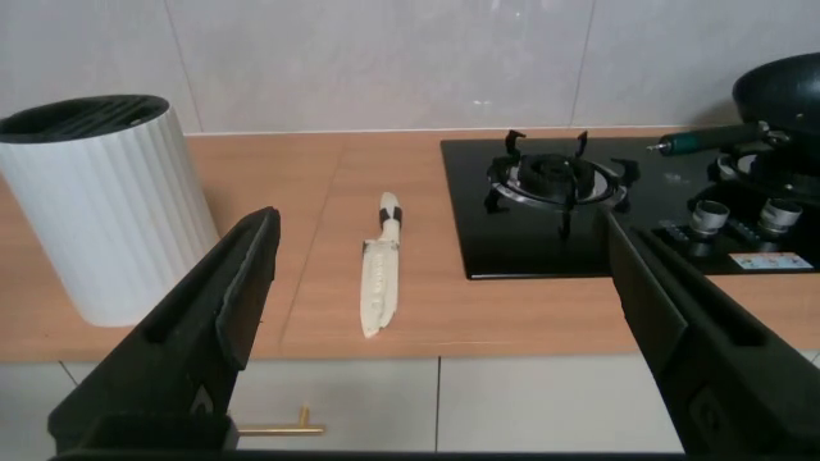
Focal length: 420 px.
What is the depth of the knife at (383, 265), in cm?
46.8
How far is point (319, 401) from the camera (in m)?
0.482
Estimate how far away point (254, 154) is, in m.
0.722
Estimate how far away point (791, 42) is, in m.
0.846
